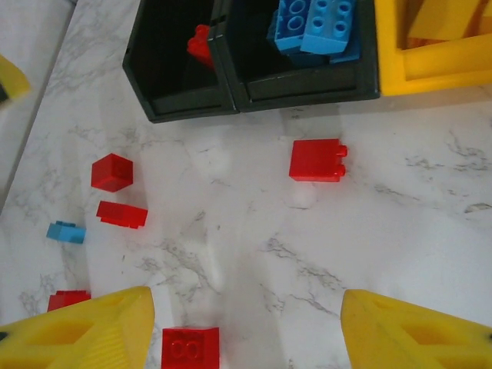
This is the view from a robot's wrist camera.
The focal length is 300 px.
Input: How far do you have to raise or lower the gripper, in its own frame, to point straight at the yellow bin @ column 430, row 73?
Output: In the tool frame, the vertical correction needed to align with the yellow bin @ column 430, row 73 is 5.8 cm up.
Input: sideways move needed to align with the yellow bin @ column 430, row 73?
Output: The lateral offset of the yellow bin @ column 430, row 73 from the gripper fingertips is 11.7 cm to the right.
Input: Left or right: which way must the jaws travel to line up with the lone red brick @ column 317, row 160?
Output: Horizontally, the lone red brick @ column 317, row 160 is offset from the gripper to the right.
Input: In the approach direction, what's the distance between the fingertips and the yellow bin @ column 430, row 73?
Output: The forward distance from the fingertips along the tool axis to the yellow bin @ column 430, row 73 is 13.7 cm.
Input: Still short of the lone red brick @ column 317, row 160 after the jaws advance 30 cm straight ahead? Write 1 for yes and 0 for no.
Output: 0
